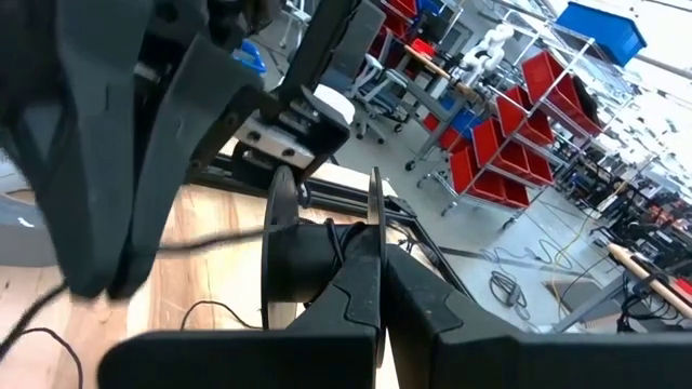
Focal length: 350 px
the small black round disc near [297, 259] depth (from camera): 0.11 metres.
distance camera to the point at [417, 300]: 0.07 metres.
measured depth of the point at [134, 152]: 0.09 metres.
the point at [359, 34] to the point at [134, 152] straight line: 3.05 metres.
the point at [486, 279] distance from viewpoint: 2.68 metres.
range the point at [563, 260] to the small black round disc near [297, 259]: 4.66 metres.
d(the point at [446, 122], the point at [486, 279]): 1.61 metres.
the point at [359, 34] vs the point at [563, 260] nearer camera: The point at [359, 34].
